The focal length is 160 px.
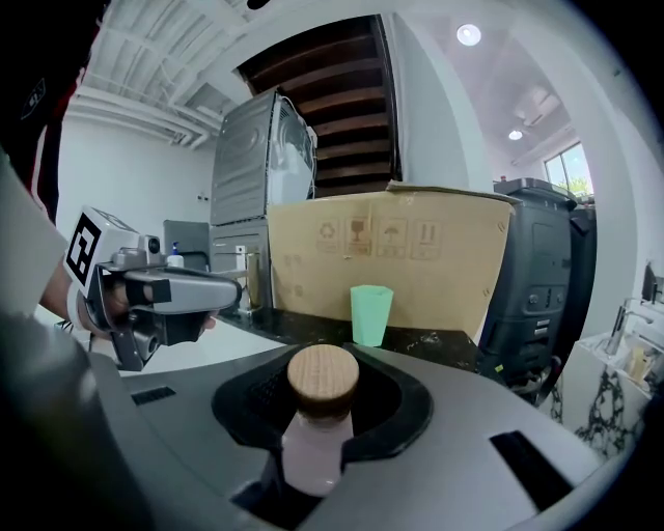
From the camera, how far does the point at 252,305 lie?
0.373 metres

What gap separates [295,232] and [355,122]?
170.8 centimetres

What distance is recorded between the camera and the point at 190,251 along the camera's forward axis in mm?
1626

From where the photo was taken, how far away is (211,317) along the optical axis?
142 mm

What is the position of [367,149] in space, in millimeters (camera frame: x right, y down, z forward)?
(411, -1293, 1493)

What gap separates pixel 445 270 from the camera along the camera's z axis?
0.238 m

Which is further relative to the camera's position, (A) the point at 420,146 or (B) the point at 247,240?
(A) the point at 420,146

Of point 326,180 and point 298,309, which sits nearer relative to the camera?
point 298,309

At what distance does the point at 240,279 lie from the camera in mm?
335

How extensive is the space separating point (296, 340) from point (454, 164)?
0.753m

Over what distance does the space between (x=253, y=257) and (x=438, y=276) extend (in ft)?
1.326

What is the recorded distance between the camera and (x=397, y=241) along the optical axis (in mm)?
256

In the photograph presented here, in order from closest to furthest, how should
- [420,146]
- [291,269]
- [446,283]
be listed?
[446,283]
[291,269]
[420,146]

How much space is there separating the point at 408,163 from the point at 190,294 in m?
1.963

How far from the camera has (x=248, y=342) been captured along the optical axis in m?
0.268

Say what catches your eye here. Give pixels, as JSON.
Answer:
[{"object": "bottle", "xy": [310, 445]}]

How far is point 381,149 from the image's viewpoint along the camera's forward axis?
4.753ft

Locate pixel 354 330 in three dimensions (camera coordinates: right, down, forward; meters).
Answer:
(0.041, 0.114, 0.263)
